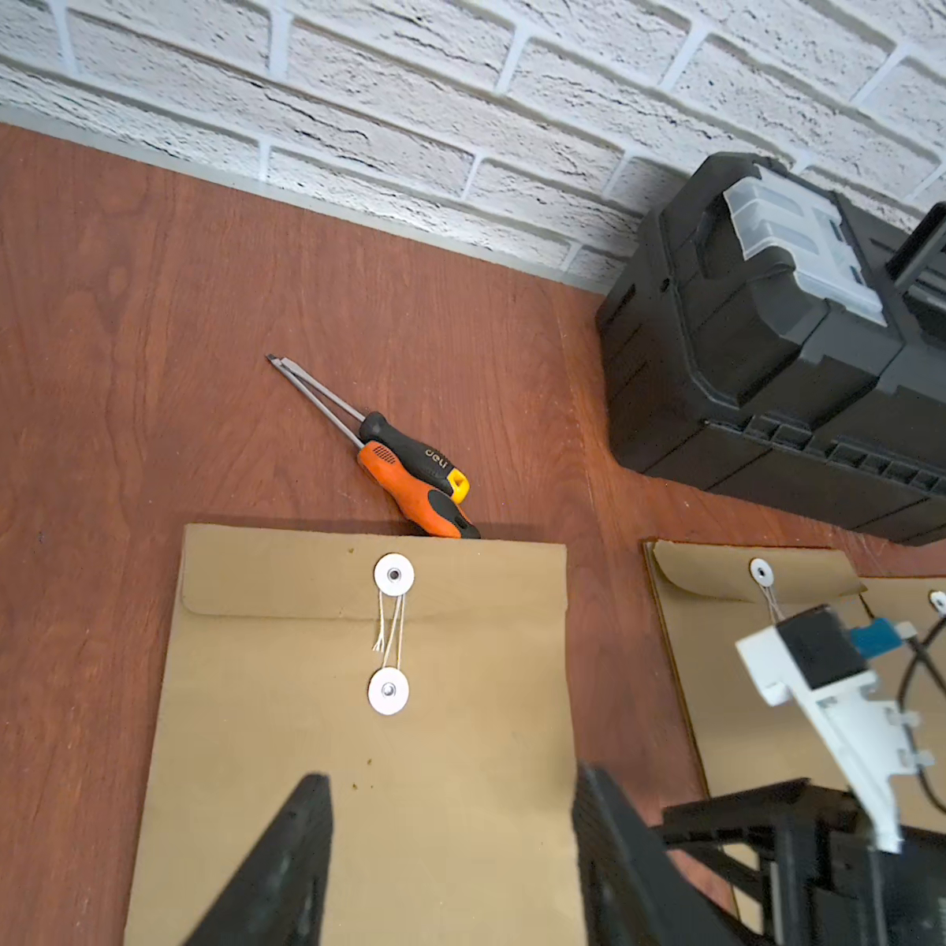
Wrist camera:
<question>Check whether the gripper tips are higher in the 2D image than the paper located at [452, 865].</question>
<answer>Yes.</answer>
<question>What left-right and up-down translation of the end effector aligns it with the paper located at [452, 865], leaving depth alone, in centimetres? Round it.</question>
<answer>Slide 0 centimetres to the left and 22 centimetres down.</answer>
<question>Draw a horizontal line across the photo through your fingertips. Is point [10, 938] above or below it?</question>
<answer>In the photo, point [10, 938] is below the fingertips.</answer>
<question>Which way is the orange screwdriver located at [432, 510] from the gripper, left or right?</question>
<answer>My answer: left.</answer>
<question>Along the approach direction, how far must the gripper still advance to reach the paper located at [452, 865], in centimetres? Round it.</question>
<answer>Something like 11 centimetres.</answer>
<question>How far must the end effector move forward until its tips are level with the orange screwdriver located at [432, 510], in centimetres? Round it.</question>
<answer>25 centimetres in the pointing direction.</answer>
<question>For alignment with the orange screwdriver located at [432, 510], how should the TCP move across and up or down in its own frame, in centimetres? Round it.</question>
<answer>Aligning the claw with the orange screwdriver located at [432, 510] in the gripper's frame takes 2 centimetres to the left and 8 centimetres down.</answer>
